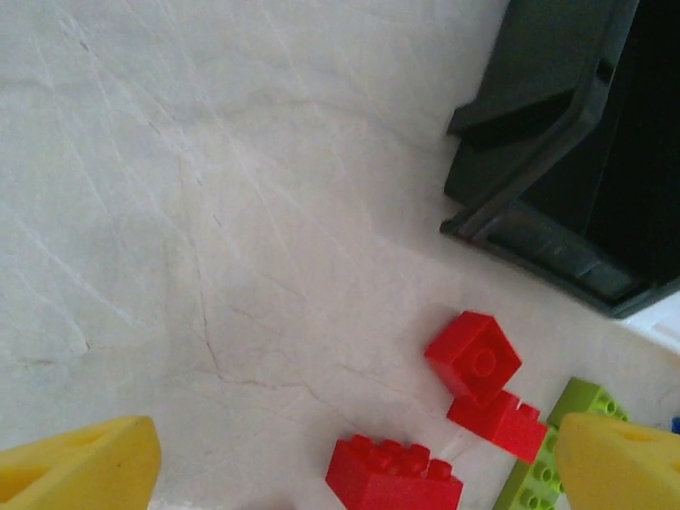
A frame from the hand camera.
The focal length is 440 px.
Query: Reading across the image the way English is read, which one comes earlier, the lime green brick seen at (540, 483) or the red brick seen at (393, 481)?
1: the lime green brick
2: the red brick
Result: 2: the red brick
Query: If columns are counted from the image's left edge, is the red brick seen at (393, 481)'s column number minus the lime green brick seen at (540, 483)'s positive or negative?
1: positive
2: negative
Result: 2: negative
